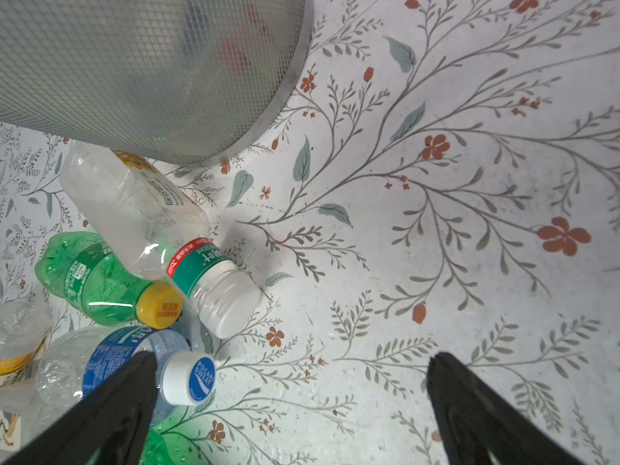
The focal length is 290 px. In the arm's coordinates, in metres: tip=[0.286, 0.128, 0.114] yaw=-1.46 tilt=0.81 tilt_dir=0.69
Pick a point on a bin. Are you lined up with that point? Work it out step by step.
Bin: pixel (111, 47)
Going straight down, the gripper lands at: (371, 318)
Error right in the picture ≈ -0.083 m
Error up in the picture ≈ 0.127 m
Picture right, in the arm's axes = (cos(yaw), sin(yaw)) = (cos(-1.46), sin(-1.46)) = (0.111, -0.994)
Picture up, in the arm's axes = (-sin(yaw), cos(yaw)) = (0.994, 0.111)
Move = error right * picture right + error up * picture up = -0.083 * (0.111, -0.994) + 0.127 * (0.994, 0.111) = (0.117, 0.097) m
Goal = tip + move = (0.286, 0.128) + (0.117, 0.097) = (0.403, 0.225) m
Length of the move = sqrt(0.117^2 + 0.097^2) = 0.152 m
Lined up (within 0.02 m)? 0.152 >= 0.02, so no
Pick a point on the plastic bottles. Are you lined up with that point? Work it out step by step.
Plastic bottles: pixel (128, 205)
Going straight down, the gripper lands at: (371, 318)
Error right in the picture ≈ -0.158 m
Error up in the picture ≈ 0.072 m
Picture right, in the arm's axes = (cos(yaw), sin(yaw)) = (cos(-1.46), sin(-1.46)) = (0.111, -0.994)
Picture up, in the arm's axes = (-sin(yaw), cos(yaw)) = (0.994, 0.111)
Move = error right * picture right + error up * picture up = -0.158 * (0.111, -0.994) + 0.072 * (0.994, 0.111) = (0.054, 0.165) m
Goal = tip + move = (0.286, 0.128) + (0.054, 0.165) = (0.340, 0.293) m
Length of the move = sqrt(0.054^2 + 0.165^2) = 0.174 m
Lined up (within 0.02 m)? 0.174 >= 0.02, so no
